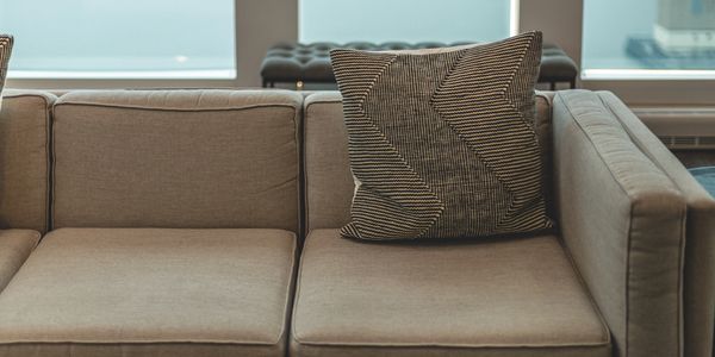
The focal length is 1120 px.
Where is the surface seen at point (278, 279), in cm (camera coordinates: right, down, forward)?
(-17, 22, 242)

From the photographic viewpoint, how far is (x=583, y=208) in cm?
236

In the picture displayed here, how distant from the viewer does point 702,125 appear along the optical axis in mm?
4316

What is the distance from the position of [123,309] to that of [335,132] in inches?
29.5

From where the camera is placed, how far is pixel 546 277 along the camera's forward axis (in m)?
2.37

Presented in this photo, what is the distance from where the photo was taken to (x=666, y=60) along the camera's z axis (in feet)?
15.0

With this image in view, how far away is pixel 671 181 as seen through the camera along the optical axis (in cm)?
213

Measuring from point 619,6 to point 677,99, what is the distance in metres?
0.44

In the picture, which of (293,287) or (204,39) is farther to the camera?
(204,39)

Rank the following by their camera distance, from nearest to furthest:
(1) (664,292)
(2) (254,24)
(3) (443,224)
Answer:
(1) (664,292) < (3) (443,224) < (2) (254,24)

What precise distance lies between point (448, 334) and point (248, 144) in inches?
33.2

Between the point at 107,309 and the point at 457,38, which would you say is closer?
the point at 107,309

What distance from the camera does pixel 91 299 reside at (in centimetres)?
228

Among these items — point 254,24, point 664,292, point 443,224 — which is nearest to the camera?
point 664,292

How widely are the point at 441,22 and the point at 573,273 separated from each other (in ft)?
7.48

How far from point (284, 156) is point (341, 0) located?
192 centimetres

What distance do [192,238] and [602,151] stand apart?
3.18 feet

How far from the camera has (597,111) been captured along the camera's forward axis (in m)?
2.58

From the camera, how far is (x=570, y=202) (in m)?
2.50

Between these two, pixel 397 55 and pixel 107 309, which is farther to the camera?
pixel 397 55

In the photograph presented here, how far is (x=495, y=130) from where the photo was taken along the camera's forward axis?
2.54 metres

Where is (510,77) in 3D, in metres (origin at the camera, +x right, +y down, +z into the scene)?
(0.35, -0.23, 2.56)

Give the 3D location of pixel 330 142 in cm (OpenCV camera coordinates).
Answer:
(-7, -9, 273)
